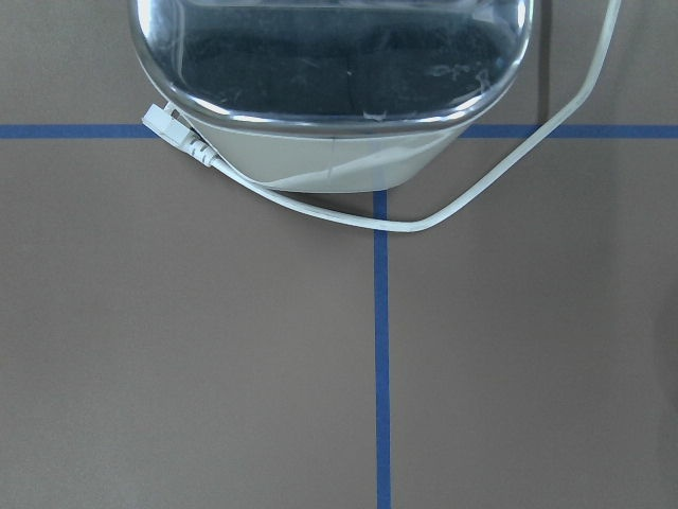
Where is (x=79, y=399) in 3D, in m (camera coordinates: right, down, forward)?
(-0.184, 0.102, 0.349)

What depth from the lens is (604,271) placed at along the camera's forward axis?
1.194 feet

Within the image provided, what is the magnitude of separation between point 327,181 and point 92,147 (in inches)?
7.20

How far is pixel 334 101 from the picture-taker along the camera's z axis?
0.581ft

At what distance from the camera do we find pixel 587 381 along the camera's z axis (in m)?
0.363

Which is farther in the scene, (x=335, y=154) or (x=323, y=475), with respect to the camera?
(x=323, y=475)

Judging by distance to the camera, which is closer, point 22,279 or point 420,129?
point 420,129

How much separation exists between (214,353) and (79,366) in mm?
96

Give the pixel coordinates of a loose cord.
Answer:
(466, 195)

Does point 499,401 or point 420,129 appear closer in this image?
point 420,129

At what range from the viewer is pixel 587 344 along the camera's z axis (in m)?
0.363

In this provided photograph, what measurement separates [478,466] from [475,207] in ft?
0.621

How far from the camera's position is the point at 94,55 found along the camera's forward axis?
1.157 ft

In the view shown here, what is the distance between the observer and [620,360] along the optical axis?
0.364m

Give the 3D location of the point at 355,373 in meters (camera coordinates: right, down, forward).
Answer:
(0.012, 0.085, 0.357)

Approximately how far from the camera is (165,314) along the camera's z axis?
1.155 feet

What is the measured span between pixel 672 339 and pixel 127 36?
1.503ft

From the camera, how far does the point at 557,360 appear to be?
362 millimetres
